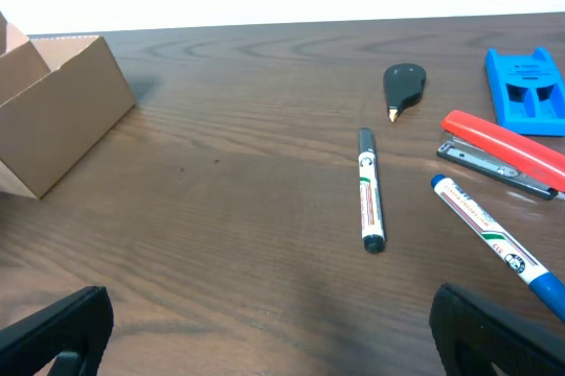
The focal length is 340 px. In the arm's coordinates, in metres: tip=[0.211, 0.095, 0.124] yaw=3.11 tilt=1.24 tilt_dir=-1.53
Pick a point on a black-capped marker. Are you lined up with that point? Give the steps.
Black-capped marker: at (369, 191)
Spot straight below the gripper: below the picture
Offset right in the picture: about 0.059 m
Offset up in the picture: about 0.152 m
Picture right, in the arm's axes = (cos(yaw), sin(yaw)) = (cos(3.11), sin(3.11)) = (-1.000, 0.032)
Picture up, in the arm's axes = (-sin(yaw), cos(yaw)) = (-0.032, -1.000)
Move = offset right * picture right + offset up * picture up = 0.059 * (-1.000, 0.032) + 0.152 * (-0.032, -1.000) = (-0.064, -0.150) m
Target = tip + move = (0.211, 0.095) + (-0.064, -0.150) = (0.147, -0.055) m
Distance to move = sqrt((-0.064)^2 + (-0.150)^2) = 0.163 m
Lined up (within 0.02 m)? 0.163 >= 0.02, so no
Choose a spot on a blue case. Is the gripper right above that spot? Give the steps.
Blue case: at (529, 93)
Spot straight below the gripper: below the picture
Offset right in the picture: about 0.222 m
Offset up in the picture: about 0.243 m
Picture right, in the arm's axes = (cos(yaw), sin(yaw)) = (cos(3.11), sin(3.11)) = (-1.000, 0.032)
Picture up, in the arm's axes = (-sin(yaw), cos(yaw)) = (-0.032, -1.000)
Move = offset right * picture right + offset up * picture up = 0.222 * (-1.000, 0.032) + 0.243 * (-0.032, -1.000) = (-0.230, -0.236) m
Target = tip + move = (0.211, 0.095) + (-0.230, -0.236) = (-0.019, -0.141) m
Distance to move = sqrt((-0.230)^2 + (-0.236)^2) = 0.330 m
Lined up (within 0.02 m)? 0.330 >= 0.02, so no
